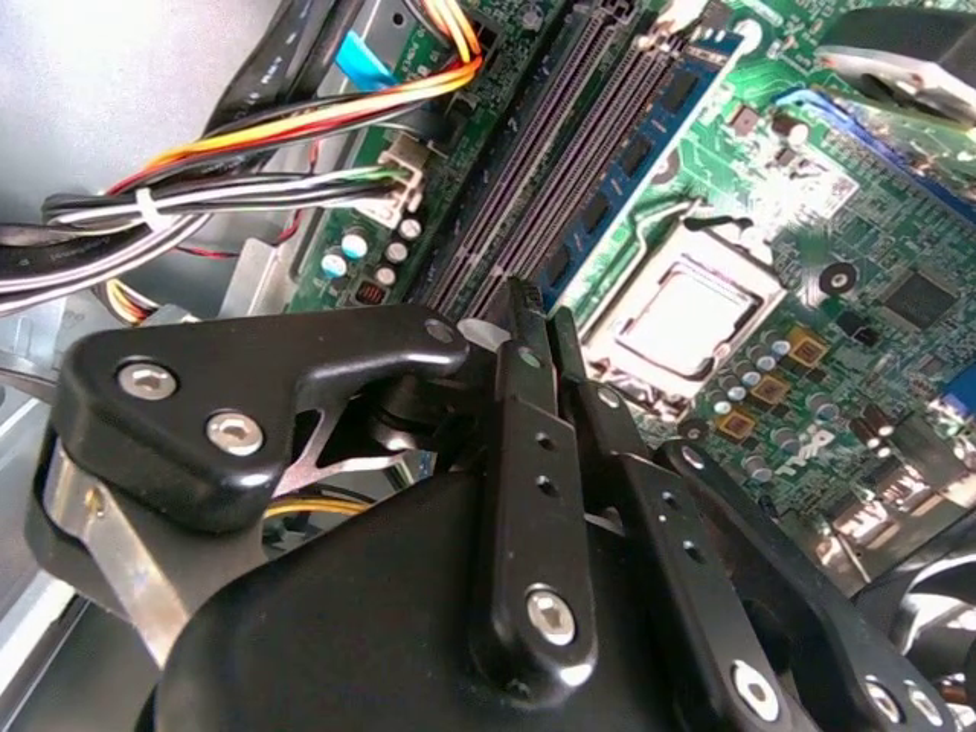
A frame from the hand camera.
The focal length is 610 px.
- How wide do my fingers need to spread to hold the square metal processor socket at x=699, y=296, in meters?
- I'd put it at 0.058 meters.
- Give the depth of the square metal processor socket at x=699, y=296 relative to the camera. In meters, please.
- The depth is 0.196 meters.
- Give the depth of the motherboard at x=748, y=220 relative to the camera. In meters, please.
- Somewhere near 0.186 meters.
